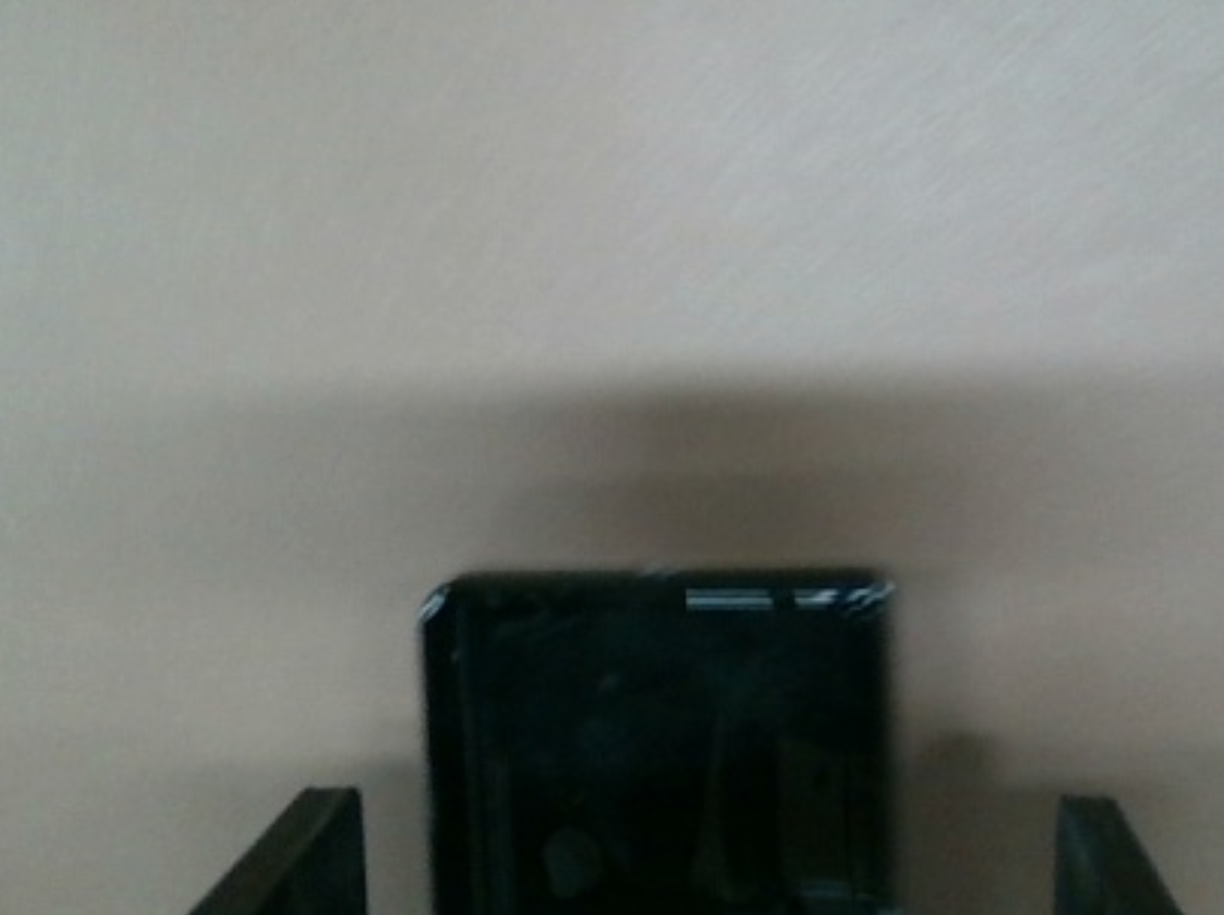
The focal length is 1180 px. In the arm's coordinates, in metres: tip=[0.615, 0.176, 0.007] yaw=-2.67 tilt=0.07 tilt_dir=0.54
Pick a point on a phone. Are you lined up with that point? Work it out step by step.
Phone: at (666, 886)
Going straight down, the gripper lands at: (718, 800)
Offset right in the picture ≈ -0.008 m
Offset up in the picture ≈ -0.013 m
Picture right, in the arm's axes = (cos(yaw), sin(yaw)) = (cos(-2.67), sin(-2.67)) = (-0.891, -0.454)
Picture up, in the arm's axes = (-sin(yaw), cos(yaw)) = (0.454, -0.891)
Move = offset right * picture right + offset up * picture up = -0.008 * (-0.891, -0.454) + (-0.013) * (0.454, -0.891) = (0.001, 0.015) m
New position = tip + move = (0.615, 0.176) + (0.001, 0.015) = (0.616, 0.191) m
Length of the move = sqrt(0.001^2 + 0.015^2) = 0.015 m
Lined up (within 0.02 m)? 0.015 < 0.02, so yes
